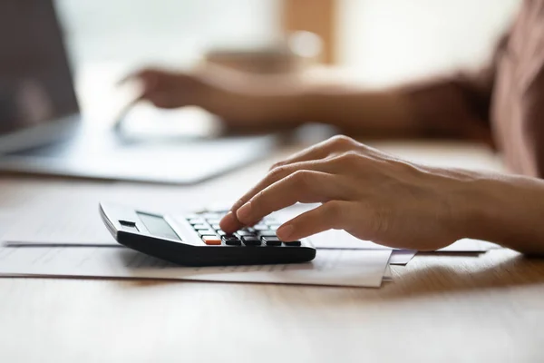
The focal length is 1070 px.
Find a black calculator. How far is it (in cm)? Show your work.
Position in the image: (201, 238)
Opposite edges: (103, 221), (314, 254)
Size in the image = √((314 − 103)² + (254 − 221)²) = 214 px
Physical size ≈ 13.5 cm
Depth = focal length × physical size / size in the image = 1070 × 13.5 / 214 = 67.5 cm
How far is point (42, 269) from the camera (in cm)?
67.5
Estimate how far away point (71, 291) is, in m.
0.640
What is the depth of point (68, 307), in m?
0.617
